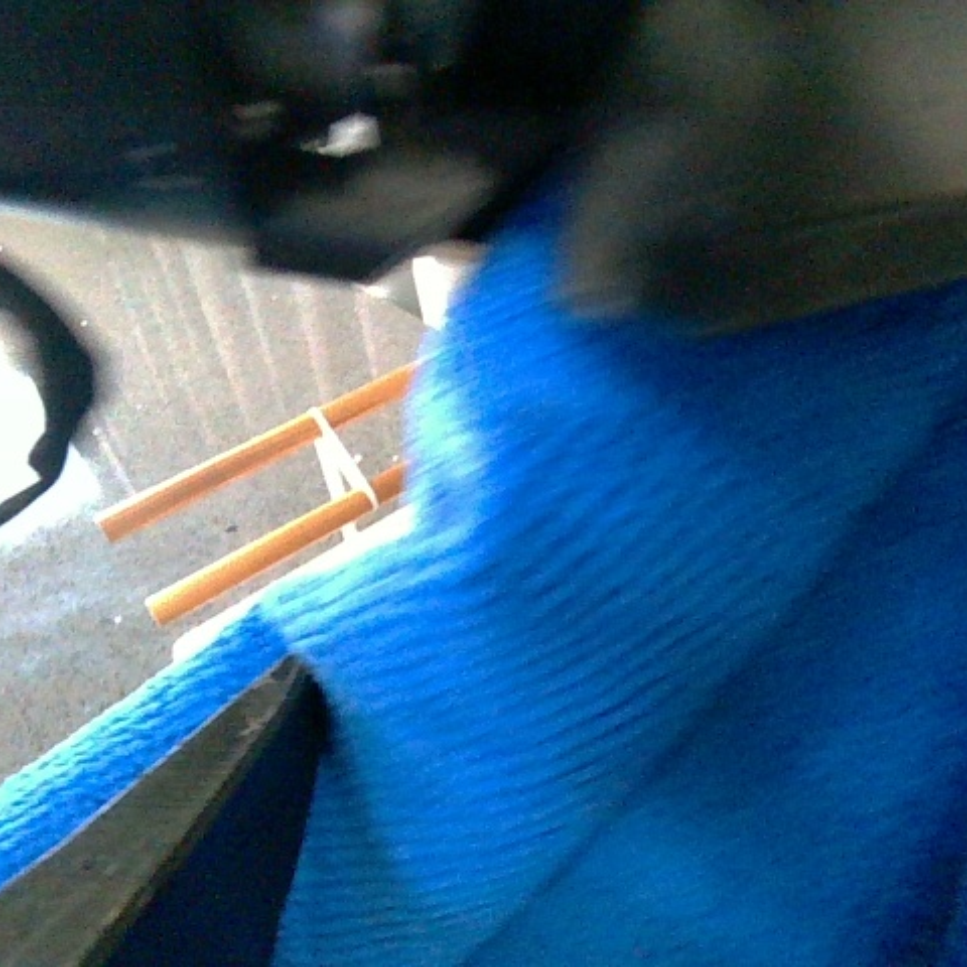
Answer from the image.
Q: Measuring sideways from the bars at pixel x=281, y=546, which edge of the frame, right or left, could a ruler reach only in the longest distance?
A: right
Q: Between the bars at pixel x=281, y=546 and the image centre, which has the smaller pixel x-coordinate, the object or the centre?
A: the object
